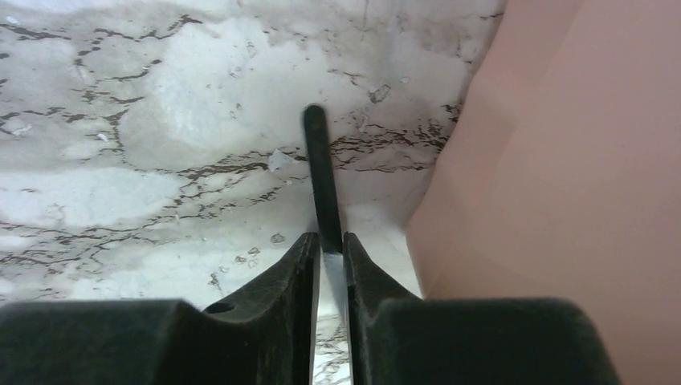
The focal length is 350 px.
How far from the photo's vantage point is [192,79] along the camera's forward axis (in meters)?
0.11

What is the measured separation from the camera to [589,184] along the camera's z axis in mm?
66

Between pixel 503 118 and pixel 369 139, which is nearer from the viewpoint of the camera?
pixel 503 118

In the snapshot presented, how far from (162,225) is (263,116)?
0.195 ft

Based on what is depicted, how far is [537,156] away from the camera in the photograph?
0.08 m

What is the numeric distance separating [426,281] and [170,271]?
10.5 cm

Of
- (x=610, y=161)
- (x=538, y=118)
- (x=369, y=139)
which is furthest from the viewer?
(x=369, y=139)

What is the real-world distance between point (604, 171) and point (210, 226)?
12.6 cm

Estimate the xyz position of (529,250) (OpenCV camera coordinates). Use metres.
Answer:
(0.042, 0.013, 0.078)

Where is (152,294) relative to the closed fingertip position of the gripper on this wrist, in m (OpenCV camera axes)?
(-0.078, 0.025, 0.002)

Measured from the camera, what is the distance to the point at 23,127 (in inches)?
4.11

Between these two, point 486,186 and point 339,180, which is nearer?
point 486,186

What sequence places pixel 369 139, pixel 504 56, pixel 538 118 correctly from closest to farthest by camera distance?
1. pixel 538 118
2. pixel 504 56
3. pixel 369 139

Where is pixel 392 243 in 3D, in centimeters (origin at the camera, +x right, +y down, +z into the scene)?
(2.3, 2.3, 16.4)

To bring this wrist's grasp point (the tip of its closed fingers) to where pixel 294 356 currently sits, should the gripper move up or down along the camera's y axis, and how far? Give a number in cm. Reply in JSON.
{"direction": "down", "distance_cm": 1.8}

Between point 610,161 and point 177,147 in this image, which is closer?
point 610,161

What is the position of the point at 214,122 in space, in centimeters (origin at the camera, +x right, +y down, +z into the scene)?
(-4.2, -2.4, 11.6)

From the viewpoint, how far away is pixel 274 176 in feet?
0.43

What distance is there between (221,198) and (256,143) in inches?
1.06

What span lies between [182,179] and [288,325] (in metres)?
0.08

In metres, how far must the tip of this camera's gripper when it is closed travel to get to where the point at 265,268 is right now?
0.03

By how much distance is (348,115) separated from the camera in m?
0.12

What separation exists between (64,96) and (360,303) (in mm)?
105

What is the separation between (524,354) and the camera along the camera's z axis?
0.03 metres

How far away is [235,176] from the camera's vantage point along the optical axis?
128mm

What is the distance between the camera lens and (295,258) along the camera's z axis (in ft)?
0.35

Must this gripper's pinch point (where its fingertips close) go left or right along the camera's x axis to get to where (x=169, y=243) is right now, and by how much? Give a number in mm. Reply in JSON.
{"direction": "left", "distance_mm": 64}
